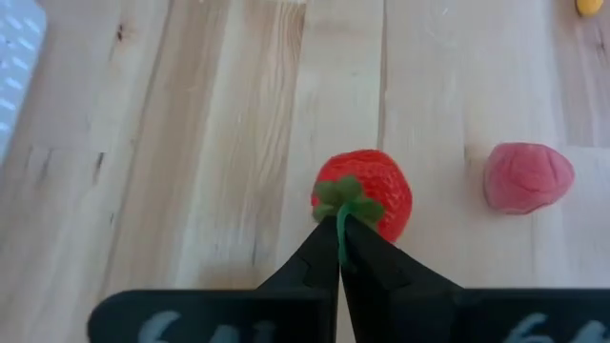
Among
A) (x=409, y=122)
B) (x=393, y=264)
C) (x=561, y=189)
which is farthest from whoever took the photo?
(x=409, y=122)

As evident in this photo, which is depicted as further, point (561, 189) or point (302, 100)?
point (302, 100)

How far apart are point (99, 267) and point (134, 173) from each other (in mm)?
46

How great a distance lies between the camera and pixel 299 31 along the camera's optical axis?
171 mm

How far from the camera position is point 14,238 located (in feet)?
0.471

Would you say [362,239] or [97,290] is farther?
[97,290]

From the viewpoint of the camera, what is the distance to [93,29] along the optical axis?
173 mm

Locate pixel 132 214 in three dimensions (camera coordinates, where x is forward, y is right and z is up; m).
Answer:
(0.146, -0.084, -0.019)

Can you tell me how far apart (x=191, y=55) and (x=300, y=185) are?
0.310ft

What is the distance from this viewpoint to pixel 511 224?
0.471 ft

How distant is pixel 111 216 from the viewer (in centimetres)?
14.6

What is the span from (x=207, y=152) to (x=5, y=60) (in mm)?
101

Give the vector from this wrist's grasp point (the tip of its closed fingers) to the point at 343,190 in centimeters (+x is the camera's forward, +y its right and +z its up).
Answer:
(0.3, 0.3, 1.3)

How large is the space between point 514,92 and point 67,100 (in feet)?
0.774

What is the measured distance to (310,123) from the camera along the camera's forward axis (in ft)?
0.517

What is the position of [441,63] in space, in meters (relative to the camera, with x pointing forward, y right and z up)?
(0.165, 0.072, 0.060)

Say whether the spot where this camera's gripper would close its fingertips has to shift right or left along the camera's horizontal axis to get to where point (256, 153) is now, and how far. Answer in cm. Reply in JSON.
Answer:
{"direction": "left", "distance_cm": 3.6}

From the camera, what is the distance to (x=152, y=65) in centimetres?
16.7

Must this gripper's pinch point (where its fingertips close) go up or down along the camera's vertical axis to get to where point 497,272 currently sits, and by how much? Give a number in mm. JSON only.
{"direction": "down", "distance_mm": 26}

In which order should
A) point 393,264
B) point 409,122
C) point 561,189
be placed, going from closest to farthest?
point 393,264 → point 561,189 → point 409,122

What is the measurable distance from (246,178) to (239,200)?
0.011 meters

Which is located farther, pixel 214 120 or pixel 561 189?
pixel 214 120

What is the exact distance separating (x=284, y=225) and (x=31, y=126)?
14.1cm

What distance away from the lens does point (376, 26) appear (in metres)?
0.172

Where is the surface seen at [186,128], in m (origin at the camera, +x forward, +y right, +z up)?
(0.157, -0.062, 0.024)

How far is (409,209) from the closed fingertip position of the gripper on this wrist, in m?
0.030

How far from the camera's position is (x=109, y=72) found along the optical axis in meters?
0.166
